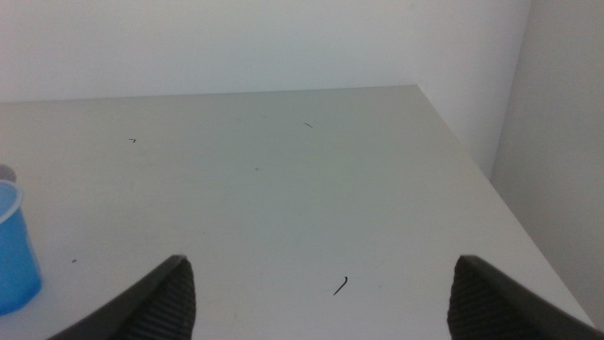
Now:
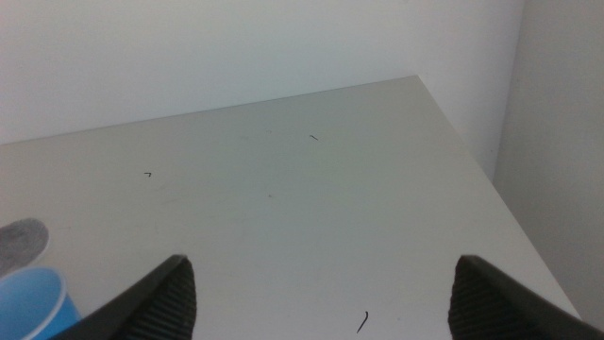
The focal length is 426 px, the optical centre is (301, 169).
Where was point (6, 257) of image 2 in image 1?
out of view
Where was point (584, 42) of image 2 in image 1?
[586, 57]
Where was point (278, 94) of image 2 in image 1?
[277, 88]
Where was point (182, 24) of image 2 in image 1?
[190, 1]
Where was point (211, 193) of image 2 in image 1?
[196, 161]
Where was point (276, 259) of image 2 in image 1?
[254, 222]
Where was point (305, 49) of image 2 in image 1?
[309, 44]
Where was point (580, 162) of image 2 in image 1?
[577, 181]
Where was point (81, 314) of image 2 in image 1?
[34, 253]
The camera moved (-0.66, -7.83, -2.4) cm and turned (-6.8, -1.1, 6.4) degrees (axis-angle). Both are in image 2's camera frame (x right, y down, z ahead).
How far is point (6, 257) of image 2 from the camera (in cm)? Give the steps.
In image 1: out of view, so can't triangulate
Estimated depth ~ 42.7 cm
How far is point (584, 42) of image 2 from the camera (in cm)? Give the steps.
In image 1: (586, 57)
Lens distortion: small
Without the rotation = (586, 57) rotated by (6.8, 1.1, -6.4) degrees = (593, -35)
Shift in y = -35 - 42 = -77 px
Pixels from centre = -35 - 169 = -204 px
Depth = (focal length * move down - pixels from centre * move ahead) / shift = (426 * (-7.83) - (-204) * (-2.4)) / (-77) = (-3335.58 - 489.6) / (-77) = -3825.18 / (-77) = 49.7 cm
